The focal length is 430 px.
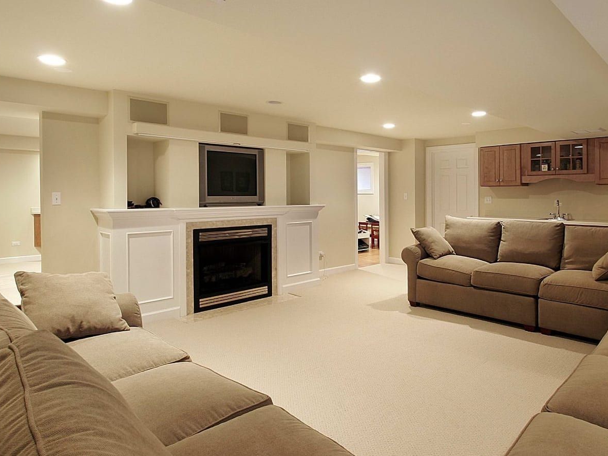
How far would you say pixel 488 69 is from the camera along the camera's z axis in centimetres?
260

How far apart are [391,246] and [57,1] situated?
6.41 metres

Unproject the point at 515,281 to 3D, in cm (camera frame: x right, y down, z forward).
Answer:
(195, 49, 391)

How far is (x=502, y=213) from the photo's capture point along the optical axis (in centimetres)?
673

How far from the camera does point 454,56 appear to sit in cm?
236

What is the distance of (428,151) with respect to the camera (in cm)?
761

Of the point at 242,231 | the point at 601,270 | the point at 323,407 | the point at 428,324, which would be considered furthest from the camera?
the point at 242,231

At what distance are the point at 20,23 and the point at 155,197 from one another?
2.24 m

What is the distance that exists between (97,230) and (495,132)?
563 centimetres

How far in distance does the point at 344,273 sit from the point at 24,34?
5.15 meters

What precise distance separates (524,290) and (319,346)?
6.32ft

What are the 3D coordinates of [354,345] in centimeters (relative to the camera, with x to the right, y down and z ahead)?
(42, 97, 356)

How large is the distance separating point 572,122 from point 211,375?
4651mm

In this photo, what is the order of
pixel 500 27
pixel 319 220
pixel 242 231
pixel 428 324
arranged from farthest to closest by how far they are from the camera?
pixel 319 220, pixel 242 231, pixel 428 324, pixel 500 27

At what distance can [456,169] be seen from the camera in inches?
286

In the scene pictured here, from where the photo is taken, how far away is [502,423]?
228 cm

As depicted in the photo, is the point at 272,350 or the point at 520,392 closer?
the point at 520,392

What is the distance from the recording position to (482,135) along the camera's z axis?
263 inches

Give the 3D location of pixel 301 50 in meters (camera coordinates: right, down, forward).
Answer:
(-0.01, -1.02, 2.49)

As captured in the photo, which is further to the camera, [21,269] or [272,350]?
[21,269]

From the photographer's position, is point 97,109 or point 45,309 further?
point 97,109

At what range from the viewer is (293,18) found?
1.86 m

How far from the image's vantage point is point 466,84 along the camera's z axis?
2.97m
